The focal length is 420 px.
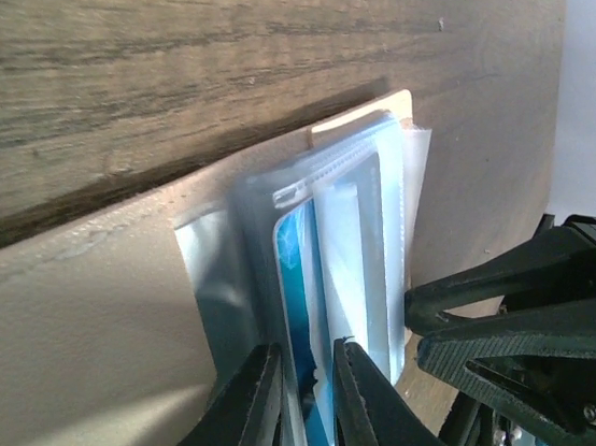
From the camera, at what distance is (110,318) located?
0.233 ft

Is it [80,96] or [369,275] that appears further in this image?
[369,275]

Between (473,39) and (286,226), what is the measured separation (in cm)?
19.1

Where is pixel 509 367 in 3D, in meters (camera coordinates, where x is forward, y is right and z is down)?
(0.158, 0.080, 0.055)

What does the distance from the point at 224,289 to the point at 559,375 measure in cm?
13.7

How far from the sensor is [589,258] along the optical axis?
0.161 meters

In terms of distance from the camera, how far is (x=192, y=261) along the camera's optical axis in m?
0.080

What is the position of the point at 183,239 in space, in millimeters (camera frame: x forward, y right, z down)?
(78, -21, 3)

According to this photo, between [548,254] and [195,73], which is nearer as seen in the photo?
[195,73]

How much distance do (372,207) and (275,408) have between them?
0.059m

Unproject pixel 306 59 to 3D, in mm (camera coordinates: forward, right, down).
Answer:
(106, 2, -42)

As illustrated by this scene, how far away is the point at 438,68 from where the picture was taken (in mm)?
180

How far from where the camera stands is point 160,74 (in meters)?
0.074

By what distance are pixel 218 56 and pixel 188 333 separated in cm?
5.5

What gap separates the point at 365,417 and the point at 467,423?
0.952 feet

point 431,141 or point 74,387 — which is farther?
point 431,141

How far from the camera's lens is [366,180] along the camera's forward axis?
112 mm

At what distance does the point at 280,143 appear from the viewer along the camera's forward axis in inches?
3.79

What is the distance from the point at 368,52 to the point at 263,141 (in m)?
0.057

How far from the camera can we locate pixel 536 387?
156 millimetres

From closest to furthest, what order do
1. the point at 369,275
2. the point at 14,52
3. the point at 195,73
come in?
the point at 14,52
the point at 195,73
the point at 369,275

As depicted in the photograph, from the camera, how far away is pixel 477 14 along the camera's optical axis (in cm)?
21.7

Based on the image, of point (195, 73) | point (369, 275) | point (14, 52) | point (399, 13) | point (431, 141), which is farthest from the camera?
point (431, 141)
